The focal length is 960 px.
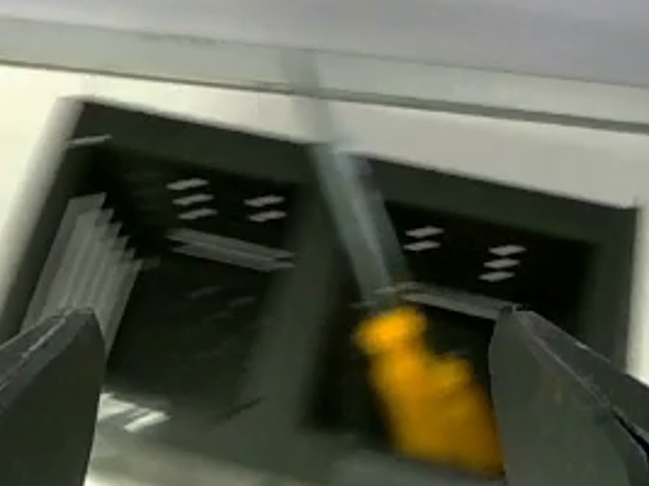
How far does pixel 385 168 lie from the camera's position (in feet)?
1.01

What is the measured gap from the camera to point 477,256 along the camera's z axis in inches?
12.97

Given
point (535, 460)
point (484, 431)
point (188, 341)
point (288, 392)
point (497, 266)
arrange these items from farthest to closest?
1. point (188, 341)
2. point (497, 266)
3. point (484, 431)
4. point (288, 392)
5. point (535, 460)

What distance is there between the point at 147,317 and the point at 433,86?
0.19 meters

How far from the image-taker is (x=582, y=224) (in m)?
0.30

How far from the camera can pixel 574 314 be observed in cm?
30.7

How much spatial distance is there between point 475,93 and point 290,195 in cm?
19.3

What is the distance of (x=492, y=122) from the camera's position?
0.47 metres

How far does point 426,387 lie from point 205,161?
101 millimetres

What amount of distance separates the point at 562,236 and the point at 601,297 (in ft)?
0.07

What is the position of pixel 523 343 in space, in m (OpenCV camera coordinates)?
(0.026, 0.013, 0.129)

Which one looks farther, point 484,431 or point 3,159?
point 3,159

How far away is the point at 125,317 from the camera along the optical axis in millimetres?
403

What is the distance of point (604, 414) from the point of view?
99mm

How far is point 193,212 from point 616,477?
0.27 meters

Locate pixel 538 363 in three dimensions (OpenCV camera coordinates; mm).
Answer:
(27, 15, 122)

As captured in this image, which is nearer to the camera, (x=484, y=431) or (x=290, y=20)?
(x=484, y=431)

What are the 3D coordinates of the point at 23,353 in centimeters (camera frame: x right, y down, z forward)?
(-3.8, 1.4, 12.0)

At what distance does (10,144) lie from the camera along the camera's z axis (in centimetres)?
46.1

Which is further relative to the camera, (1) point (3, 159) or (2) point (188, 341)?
(1) point (3, 159)

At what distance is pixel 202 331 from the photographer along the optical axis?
0.40m

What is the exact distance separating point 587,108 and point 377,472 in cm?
26.7

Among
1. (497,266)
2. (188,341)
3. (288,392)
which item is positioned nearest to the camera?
(288,392)
